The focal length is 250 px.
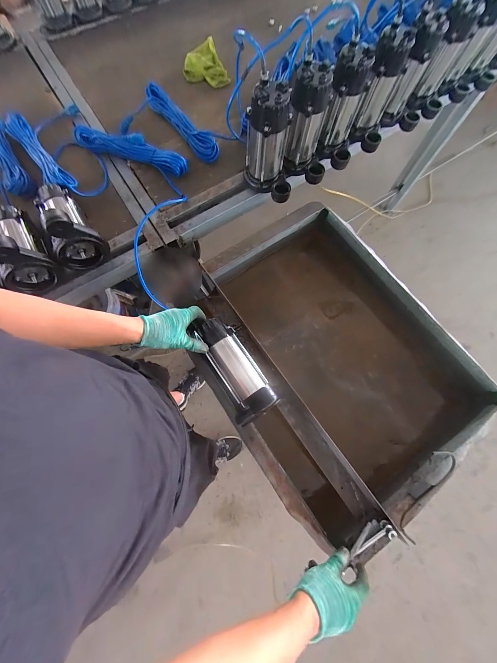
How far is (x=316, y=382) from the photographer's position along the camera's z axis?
81.7cm

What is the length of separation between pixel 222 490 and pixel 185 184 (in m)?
1.297

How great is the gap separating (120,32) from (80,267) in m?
1.092

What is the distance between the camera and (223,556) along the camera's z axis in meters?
1.212

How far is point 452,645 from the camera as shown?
1166 millimetres

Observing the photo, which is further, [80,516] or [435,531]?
[435,531]

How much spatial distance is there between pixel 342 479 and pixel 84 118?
1.409 metres

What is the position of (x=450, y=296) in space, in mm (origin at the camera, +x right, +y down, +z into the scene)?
(1344, -236, 1644)

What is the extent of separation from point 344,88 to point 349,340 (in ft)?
2.267

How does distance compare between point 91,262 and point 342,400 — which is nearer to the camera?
point 91,262

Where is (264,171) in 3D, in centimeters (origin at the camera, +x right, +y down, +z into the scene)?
(4.8, -47.5, 73.4)

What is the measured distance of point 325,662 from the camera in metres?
0.987

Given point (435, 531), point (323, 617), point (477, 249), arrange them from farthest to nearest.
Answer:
point (477, 249) > point (435, 531) > point (323, 617)

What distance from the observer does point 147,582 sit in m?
1.149

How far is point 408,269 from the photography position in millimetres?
1711

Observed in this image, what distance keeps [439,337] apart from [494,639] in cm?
181.5

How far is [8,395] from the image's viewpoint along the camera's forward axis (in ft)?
0.650

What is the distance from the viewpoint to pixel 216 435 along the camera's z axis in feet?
4.335

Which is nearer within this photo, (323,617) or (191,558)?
(323,617)

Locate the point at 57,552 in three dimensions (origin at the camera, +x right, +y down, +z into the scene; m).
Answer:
(-0.132, 0.153, 0.171)

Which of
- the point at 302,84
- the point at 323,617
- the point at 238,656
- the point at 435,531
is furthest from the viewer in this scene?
the point at 435,531

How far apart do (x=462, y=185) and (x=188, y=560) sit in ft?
9.359

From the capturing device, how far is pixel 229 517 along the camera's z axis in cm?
118.7
